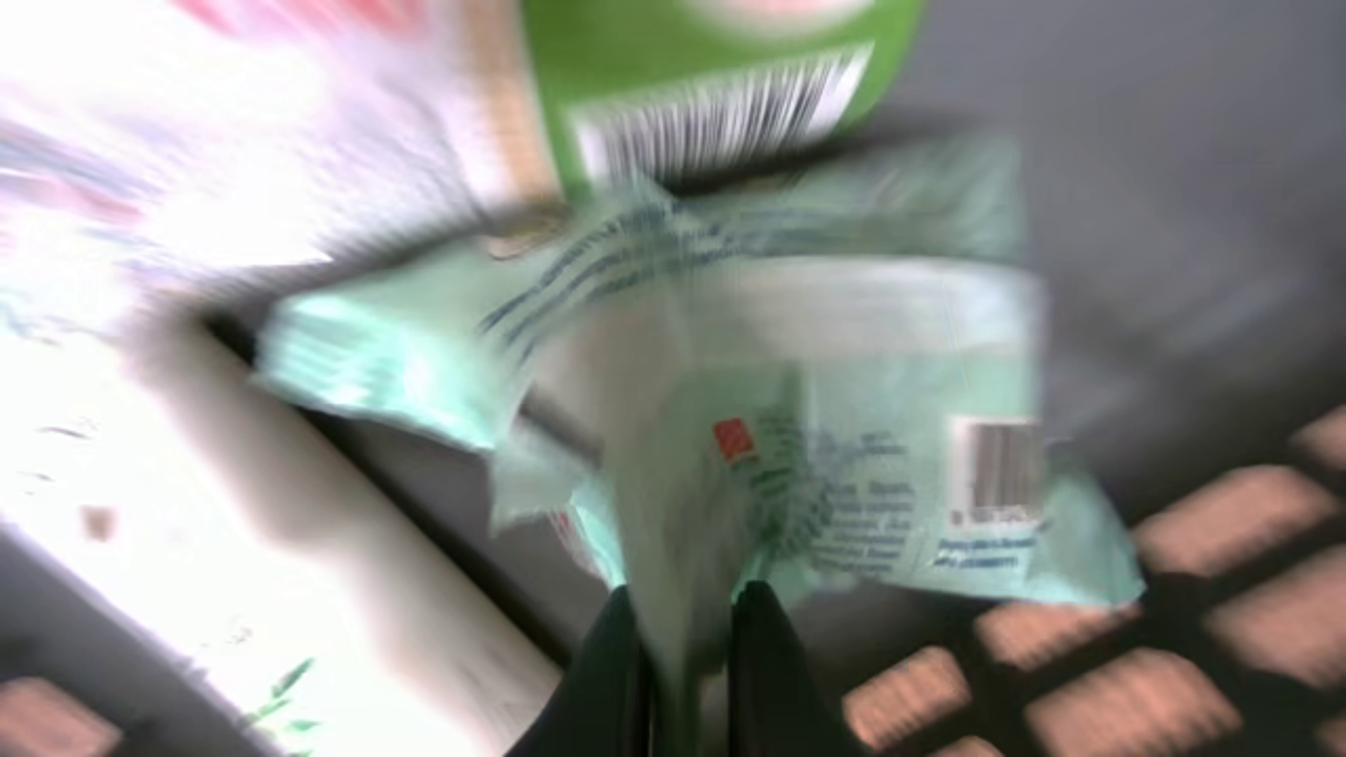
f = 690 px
Measure the straight-line distance from the teal packet at pixel (772,335) to the small barcode at pixel (688,127). Answer in millimetres. Just the number. 41
From the camera, how far is the teal packet in millimetres? Just the number. 133
Give your best guess for how wide the small barcode at pixel (688,127) is. Answer in millimetres. Just the number. 16
Tell me how long the small barcode at pixel (688,127) is, end to end. Answer in millimetres. Just the number. 49
